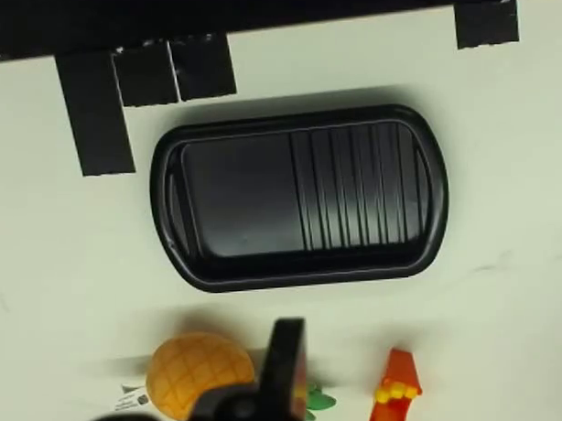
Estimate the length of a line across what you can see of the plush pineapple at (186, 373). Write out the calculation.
Real size ≈ 9.0 cm
Opposite edges: (149, 395), (237, 344)
Size in pixels = √((237 - 149)² + (395 - 344)²) = 102 px
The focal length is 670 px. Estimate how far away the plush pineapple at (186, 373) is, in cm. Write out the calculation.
Distance from the camera = focal length · real size / size in pixels = 670 · 9.0 / 102 = 59.1 cm
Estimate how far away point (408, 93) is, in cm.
56.5
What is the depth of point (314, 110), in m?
0.575
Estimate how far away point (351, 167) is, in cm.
58.5
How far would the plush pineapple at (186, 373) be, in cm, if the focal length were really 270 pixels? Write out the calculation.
Distance from the camera = focal length · real size / size in pixels = 270 · 9.0 / 102 = 23.8 cm
